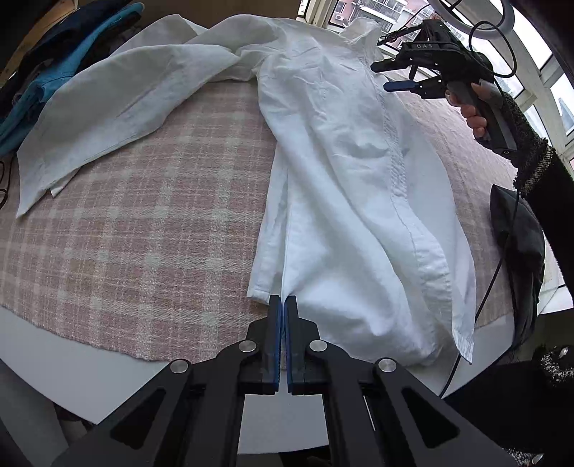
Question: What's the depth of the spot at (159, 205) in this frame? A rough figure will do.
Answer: 18 centimetres.

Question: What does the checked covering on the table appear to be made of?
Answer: It appears to be made of woven fabric.

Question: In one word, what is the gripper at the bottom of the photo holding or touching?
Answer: Cloth

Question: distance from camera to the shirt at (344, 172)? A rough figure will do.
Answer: 18 centimetres.

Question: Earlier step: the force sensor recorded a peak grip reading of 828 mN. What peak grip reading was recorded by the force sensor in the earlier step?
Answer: The force sensor recorded a peak grip reading of 828 mN.

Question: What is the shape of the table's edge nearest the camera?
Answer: Curved and rounded

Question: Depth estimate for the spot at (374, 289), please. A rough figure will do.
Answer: 14 centimetres.

